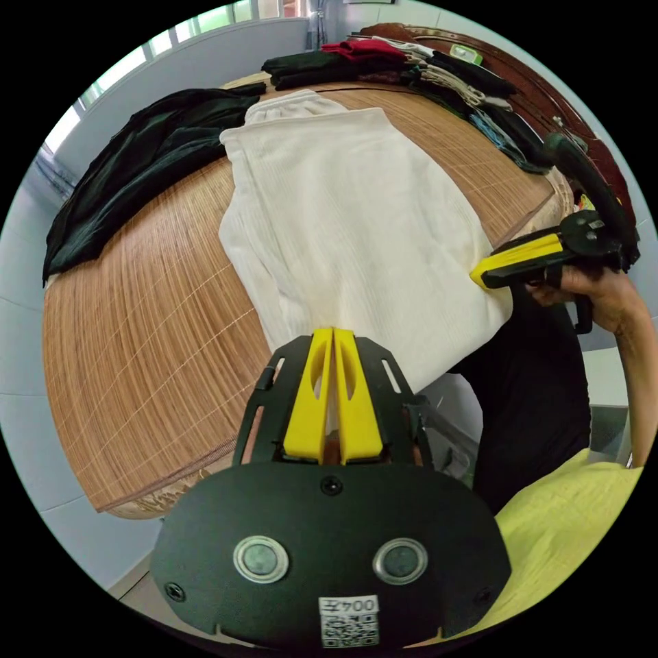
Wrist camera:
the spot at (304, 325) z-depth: 7 in
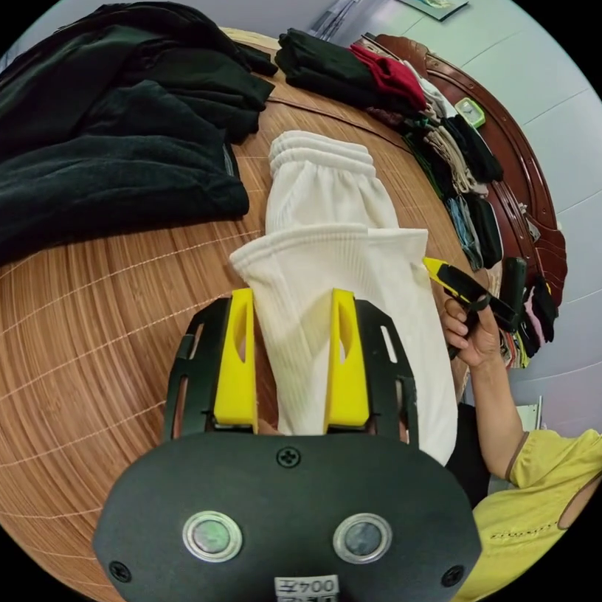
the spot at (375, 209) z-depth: 11 in
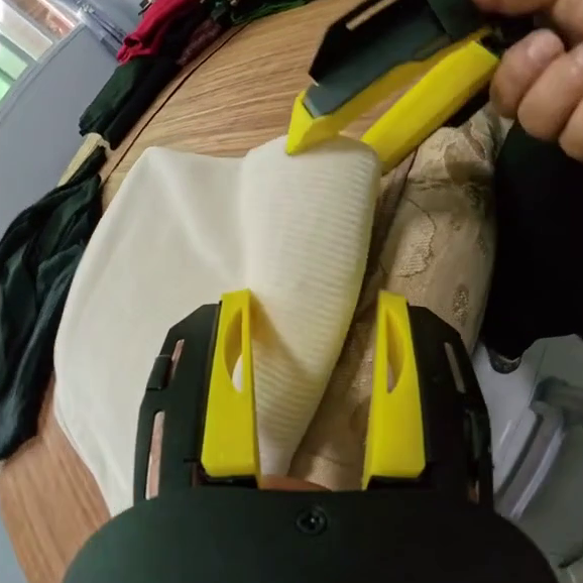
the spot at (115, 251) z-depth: 10 in
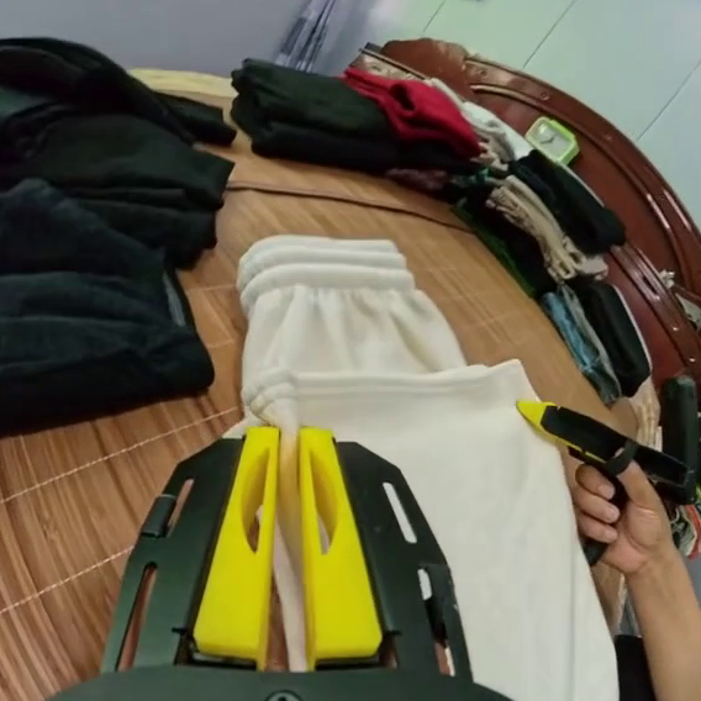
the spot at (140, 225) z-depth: 10 in
